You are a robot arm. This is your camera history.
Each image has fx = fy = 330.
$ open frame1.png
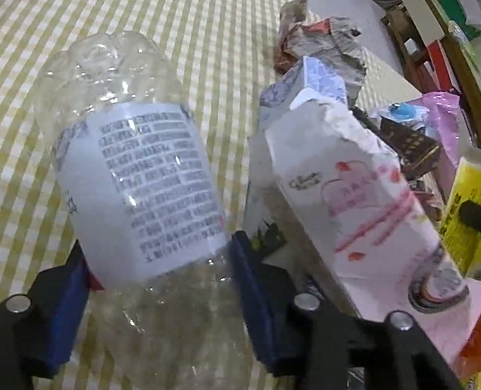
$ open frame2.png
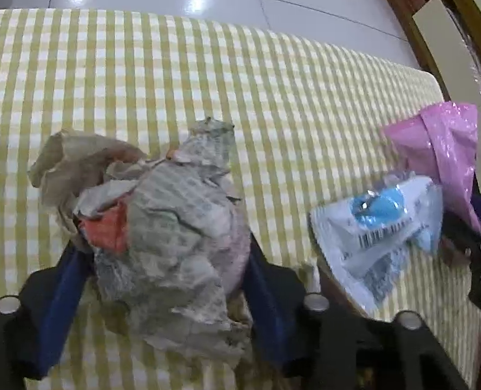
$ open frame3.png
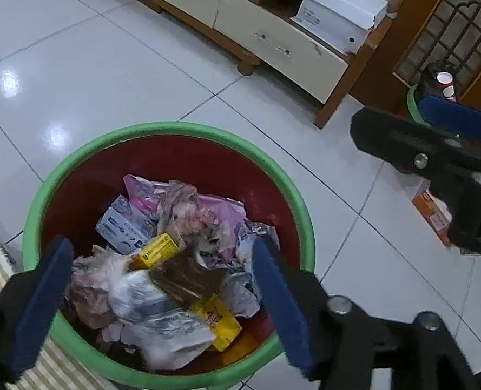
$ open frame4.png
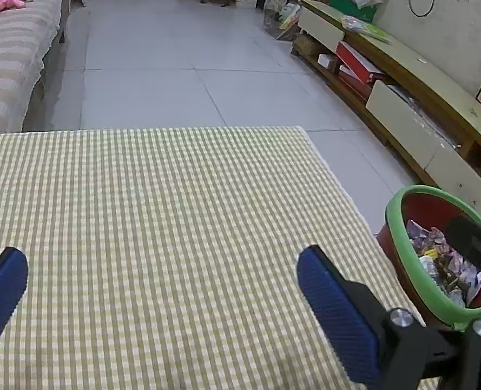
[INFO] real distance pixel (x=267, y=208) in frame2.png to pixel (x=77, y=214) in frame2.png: 4 inches
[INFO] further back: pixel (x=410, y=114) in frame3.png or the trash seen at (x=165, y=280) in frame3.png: pixel (x=410, y=114) in frame3.png
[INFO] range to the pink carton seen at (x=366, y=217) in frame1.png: 4 inches
